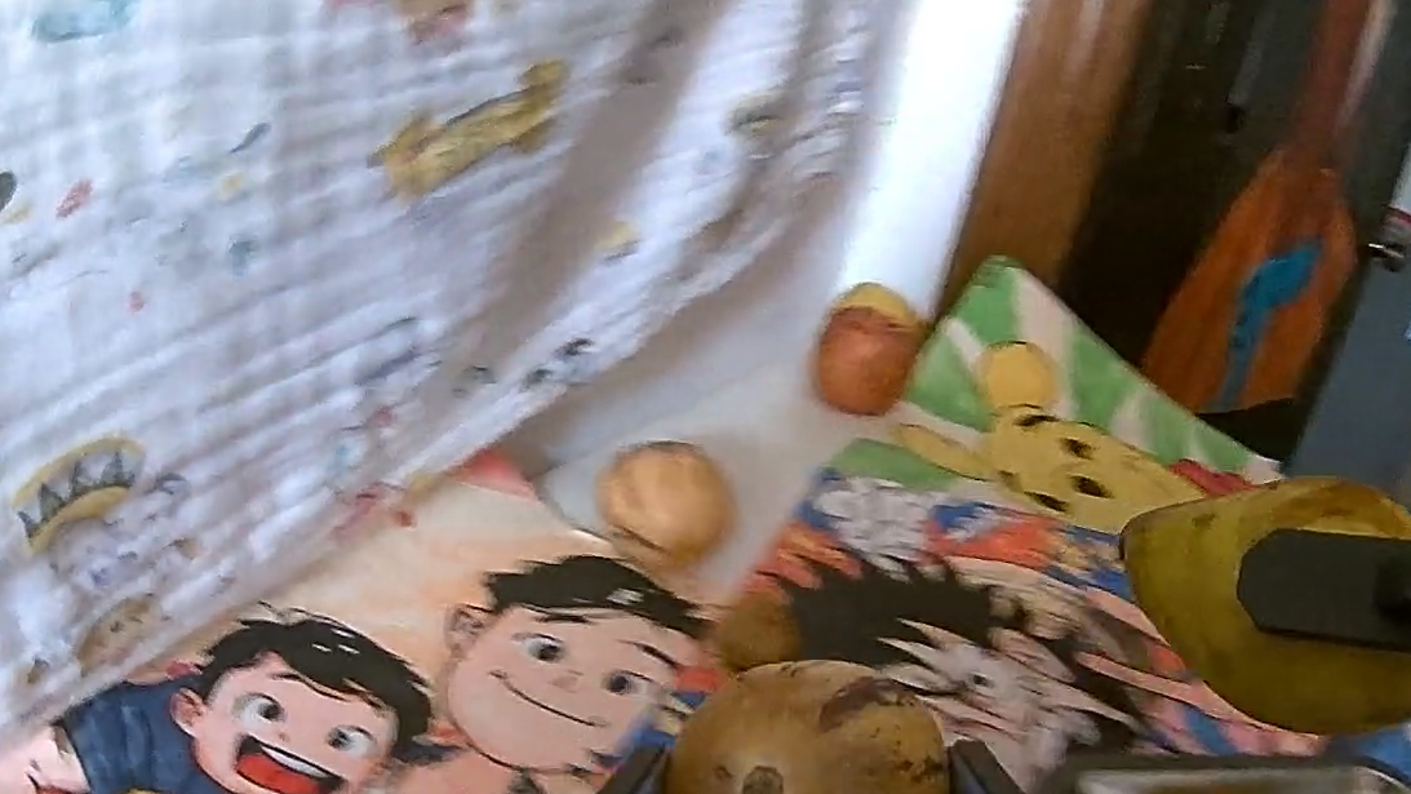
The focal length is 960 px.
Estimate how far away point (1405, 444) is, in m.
1.734
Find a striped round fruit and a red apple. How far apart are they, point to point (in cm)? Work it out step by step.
Striped round fruit: at (665, 500), depth: about 35.2 cm
Red apple: at (865, 362), depth: about 54.2 cm
Offset across the image: about 12.0 cm
Depth offset = 54.2 - 35.2 = 19.0 cm
Total distance = sqrt(offset across the image^2 + depth offset^2) = sqrt(12.0^2 + 19.0^2) = 22.5 cm
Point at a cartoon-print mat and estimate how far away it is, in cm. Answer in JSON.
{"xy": [323, 736], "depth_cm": 25.1}
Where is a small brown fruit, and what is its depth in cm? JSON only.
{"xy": [758, 633], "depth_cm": 35.2}
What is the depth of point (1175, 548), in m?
0.175
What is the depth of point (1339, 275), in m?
1.209
